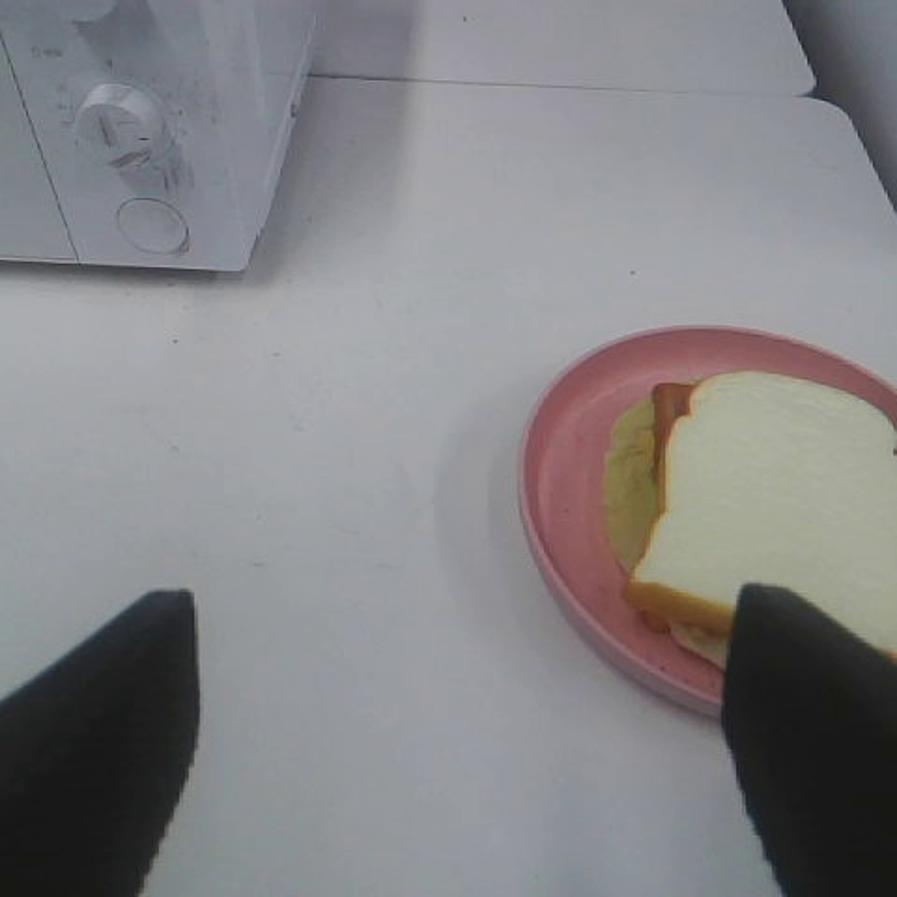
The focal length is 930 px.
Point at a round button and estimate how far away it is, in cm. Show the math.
Location: (154, 225)
Opposite edges: (118, 226), (185, 226)
Apparent size = 185 - 118 = 67 px
True size ≈ 3.6 cm
Distance = focal length * true size / apparent size = 930 * 3.6 / 67 = 50.0 cm
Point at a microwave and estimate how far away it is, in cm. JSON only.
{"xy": [75, 131], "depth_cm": 45.8}
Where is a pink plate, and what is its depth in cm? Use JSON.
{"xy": [565, 443], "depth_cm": 45.0}
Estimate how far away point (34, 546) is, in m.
0.42
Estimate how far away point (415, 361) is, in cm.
50.3
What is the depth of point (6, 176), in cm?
48.0
